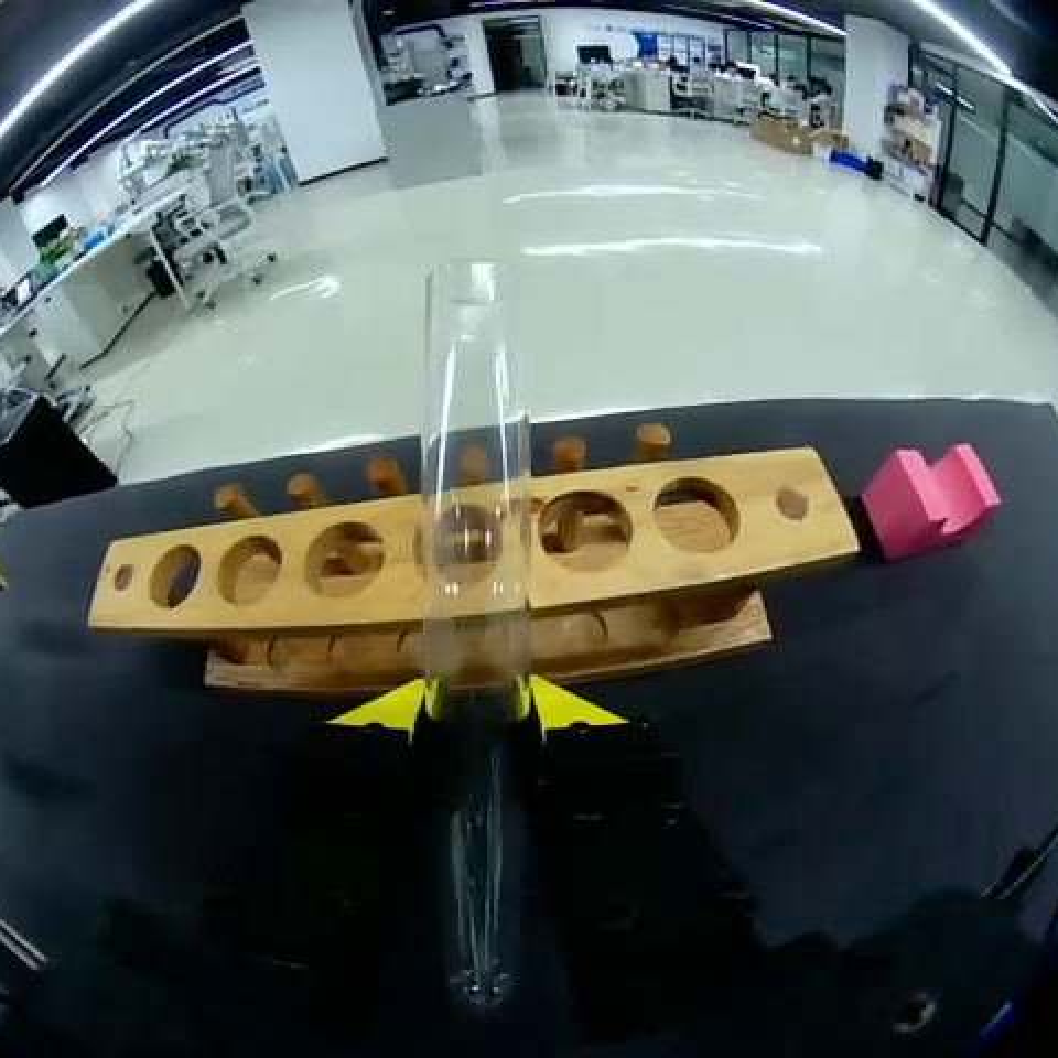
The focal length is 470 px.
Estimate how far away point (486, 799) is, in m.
0.083
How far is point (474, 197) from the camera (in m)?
2.531
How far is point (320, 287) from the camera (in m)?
2.047
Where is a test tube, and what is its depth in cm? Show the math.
Pixel: (472, 519)
Edges: (424, 638), (527, 638)
Span in pixels = 527 - 424 = 103 px
True span: about 2.1 cm
Depth = focal length * true span / span in pixels = 470 * 2.1 / 103 = 9.6 cm
